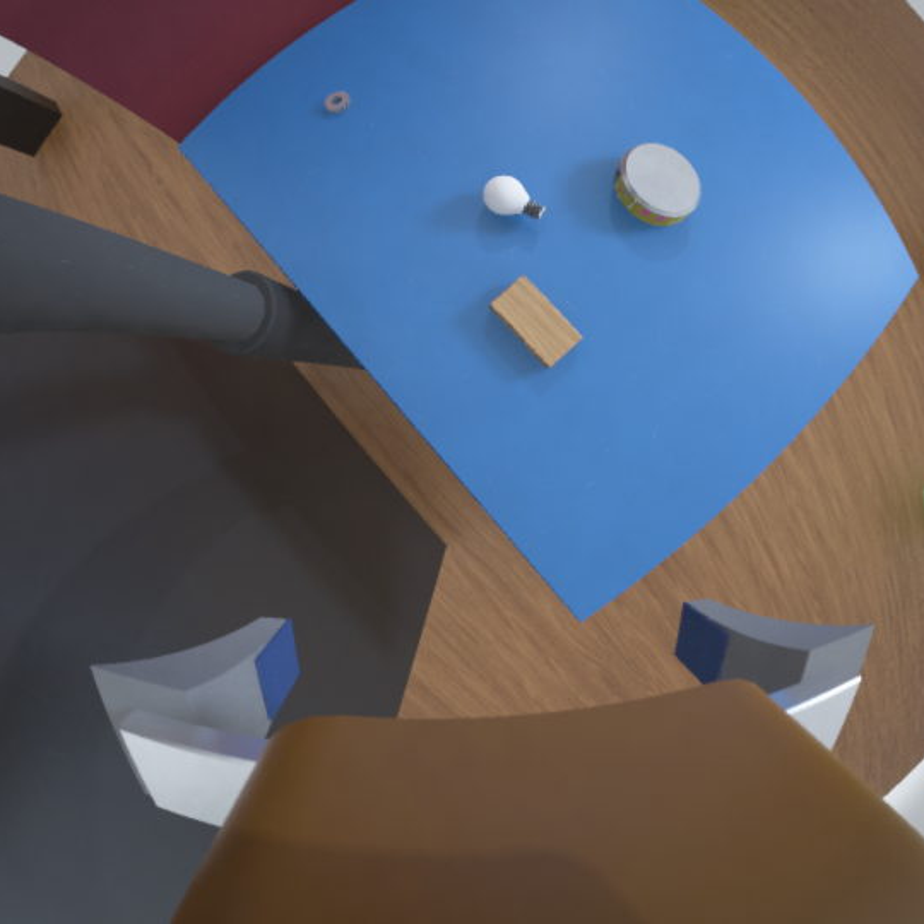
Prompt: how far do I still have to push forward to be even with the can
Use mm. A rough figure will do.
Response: 240

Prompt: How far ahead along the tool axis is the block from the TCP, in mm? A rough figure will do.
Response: 279

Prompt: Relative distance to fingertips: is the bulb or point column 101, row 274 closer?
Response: point column 101, row 274

